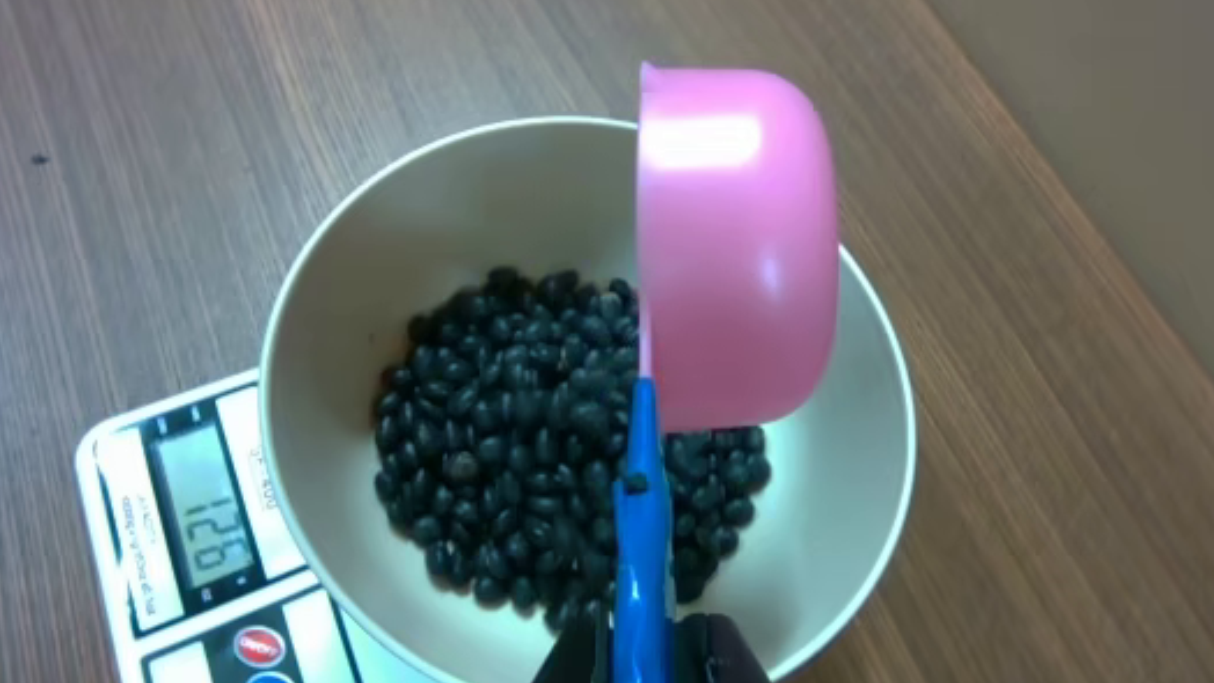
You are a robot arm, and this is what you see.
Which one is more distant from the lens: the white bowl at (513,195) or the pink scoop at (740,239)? the white bowl
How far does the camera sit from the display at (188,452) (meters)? 0.242 meters
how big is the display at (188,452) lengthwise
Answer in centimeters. 4.9 centimeters
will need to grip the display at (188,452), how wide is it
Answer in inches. 0.8 inches
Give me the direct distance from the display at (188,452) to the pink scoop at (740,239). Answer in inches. 8.2 inches
